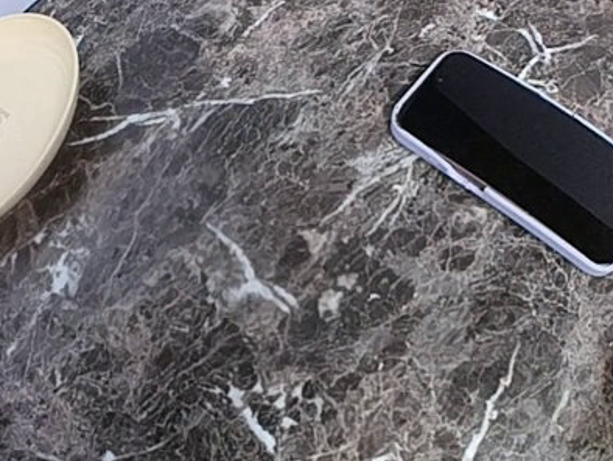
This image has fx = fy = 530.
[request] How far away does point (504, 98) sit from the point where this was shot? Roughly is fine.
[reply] About 29 centimetres
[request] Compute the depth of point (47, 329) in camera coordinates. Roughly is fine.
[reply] About 29 centimetres
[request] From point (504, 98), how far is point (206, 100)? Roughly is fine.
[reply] About 18 centimetres
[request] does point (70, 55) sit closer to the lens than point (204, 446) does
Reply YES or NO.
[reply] NO
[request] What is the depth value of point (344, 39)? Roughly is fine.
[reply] About 34 centimetres
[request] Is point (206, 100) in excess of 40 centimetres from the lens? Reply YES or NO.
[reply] NO
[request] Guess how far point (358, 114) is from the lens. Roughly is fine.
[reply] About 31 centimetres
